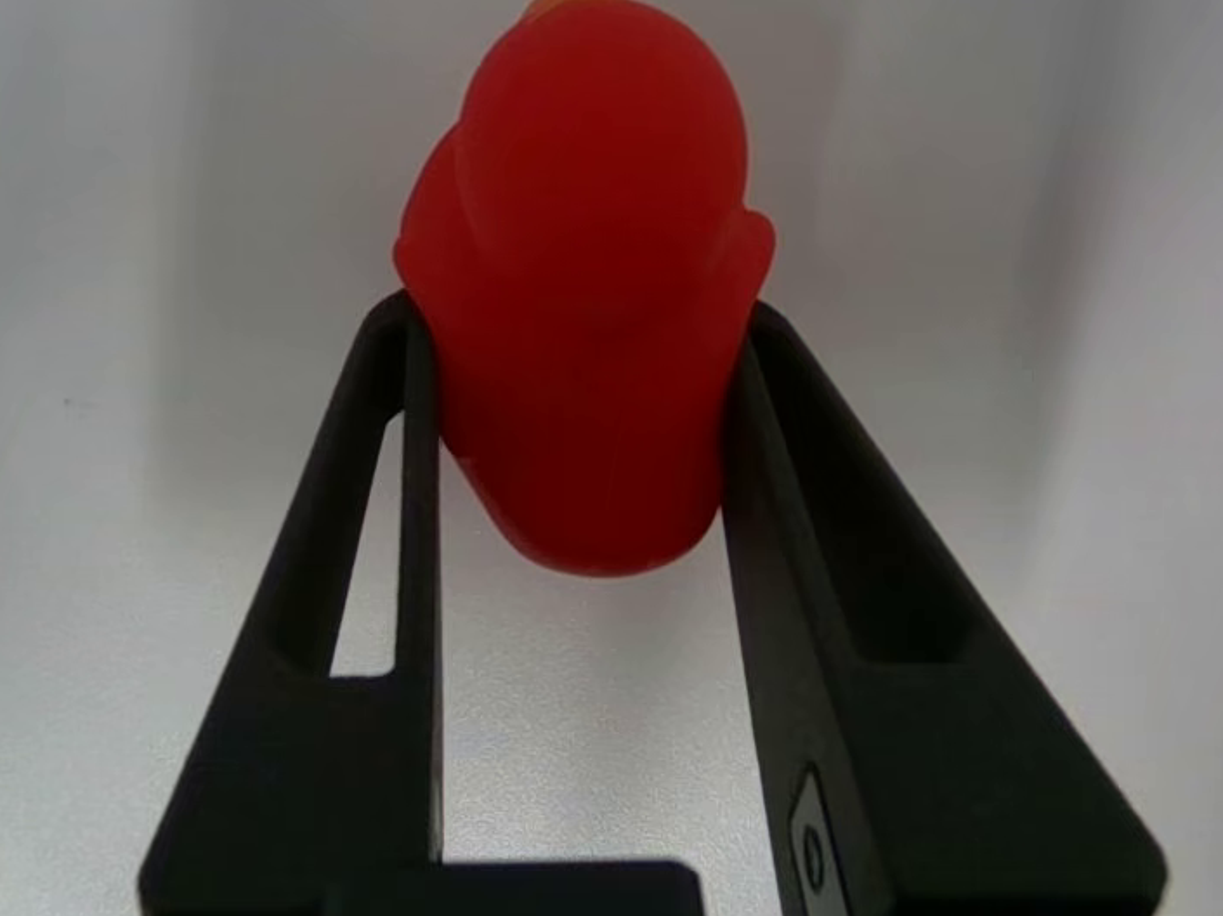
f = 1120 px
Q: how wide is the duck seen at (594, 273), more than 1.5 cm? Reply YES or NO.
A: YES
